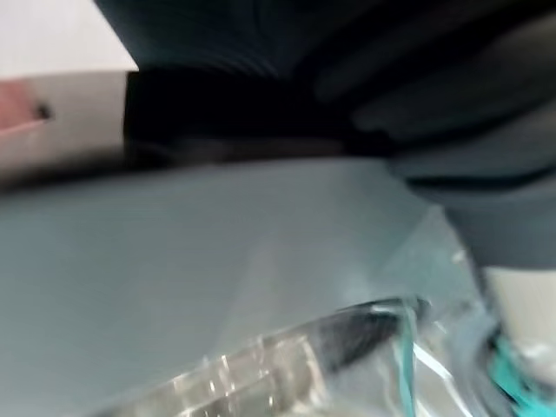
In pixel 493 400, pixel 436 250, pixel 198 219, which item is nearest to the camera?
pixel 198 219

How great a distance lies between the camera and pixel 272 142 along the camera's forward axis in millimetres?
74

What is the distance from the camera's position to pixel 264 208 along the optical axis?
0.216 ft

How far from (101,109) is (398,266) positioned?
0.109 metres

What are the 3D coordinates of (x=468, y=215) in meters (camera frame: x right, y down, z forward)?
(0.058, -0.002, 0.085)

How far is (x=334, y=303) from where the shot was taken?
85 mm

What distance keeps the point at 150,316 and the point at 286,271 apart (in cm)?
3.8

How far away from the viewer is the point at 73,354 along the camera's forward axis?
90 millimetres

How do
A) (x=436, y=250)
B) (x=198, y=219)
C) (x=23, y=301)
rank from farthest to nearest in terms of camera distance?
(x=436, y=250) > (x=23, y=301) > (x=198, y=219)

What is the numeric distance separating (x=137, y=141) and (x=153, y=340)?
0.170 ft

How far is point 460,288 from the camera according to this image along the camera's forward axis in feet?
0.411

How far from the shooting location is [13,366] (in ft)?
0.270

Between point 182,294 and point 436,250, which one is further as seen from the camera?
point 436,250

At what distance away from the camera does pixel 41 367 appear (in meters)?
0.086

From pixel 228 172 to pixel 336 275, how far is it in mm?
47

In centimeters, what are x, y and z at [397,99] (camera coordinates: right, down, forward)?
(2.7, -2.9, 6.4)

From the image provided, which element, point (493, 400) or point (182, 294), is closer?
point (182, 294)

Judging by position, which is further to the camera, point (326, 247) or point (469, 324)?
point (469, 324)

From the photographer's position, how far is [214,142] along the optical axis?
0.218ft

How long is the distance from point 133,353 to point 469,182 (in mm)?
101

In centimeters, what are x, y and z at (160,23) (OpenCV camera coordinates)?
(-3.6, -5.9, 8.0)

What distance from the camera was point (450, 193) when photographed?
7.6 centimetres

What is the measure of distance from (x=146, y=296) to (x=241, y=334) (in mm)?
29
